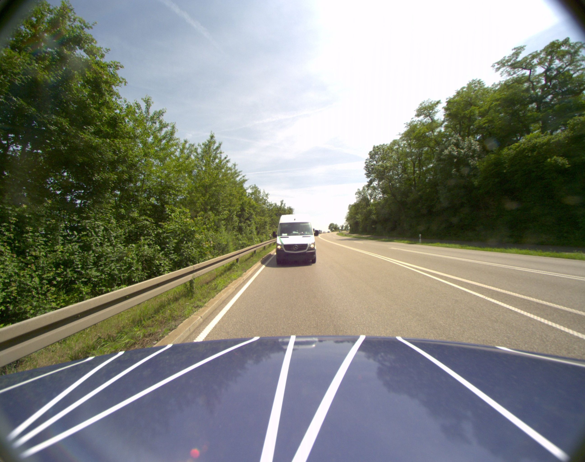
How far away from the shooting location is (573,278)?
6137mm

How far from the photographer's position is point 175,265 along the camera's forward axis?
7.72m

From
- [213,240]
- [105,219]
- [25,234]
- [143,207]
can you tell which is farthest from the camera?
[213,240]

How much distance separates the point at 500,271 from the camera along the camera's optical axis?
757 centimetres

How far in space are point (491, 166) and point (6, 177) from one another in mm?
27579

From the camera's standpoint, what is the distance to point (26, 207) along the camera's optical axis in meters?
4.07

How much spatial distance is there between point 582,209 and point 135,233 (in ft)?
90.7

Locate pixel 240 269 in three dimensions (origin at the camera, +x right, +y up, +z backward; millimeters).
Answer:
(-2226, -1486, -8534)

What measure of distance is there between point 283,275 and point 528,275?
816cm

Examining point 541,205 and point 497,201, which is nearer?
point 541,205

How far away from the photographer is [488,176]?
18648 millimetres

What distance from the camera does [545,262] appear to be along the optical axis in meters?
9.00

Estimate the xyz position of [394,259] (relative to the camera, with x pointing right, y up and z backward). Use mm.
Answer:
(5520, -1426, -11238)

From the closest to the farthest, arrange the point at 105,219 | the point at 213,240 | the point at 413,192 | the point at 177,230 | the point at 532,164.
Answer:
the point at 105,219, the point at 177,230, the point at 213,240, the point at 532,164, the point at 413,192

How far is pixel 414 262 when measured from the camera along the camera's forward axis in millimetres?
9927

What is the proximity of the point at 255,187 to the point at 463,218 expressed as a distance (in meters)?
31.1

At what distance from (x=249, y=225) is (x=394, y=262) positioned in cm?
1552

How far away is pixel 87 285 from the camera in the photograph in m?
4.45

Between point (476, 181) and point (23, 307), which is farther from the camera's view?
point (476, 181)

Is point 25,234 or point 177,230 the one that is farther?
point 177,230

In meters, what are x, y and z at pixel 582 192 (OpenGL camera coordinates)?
(20.66, 2.90, -14.68)

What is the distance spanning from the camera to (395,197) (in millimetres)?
39748

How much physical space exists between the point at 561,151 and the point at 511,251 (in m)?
8.73
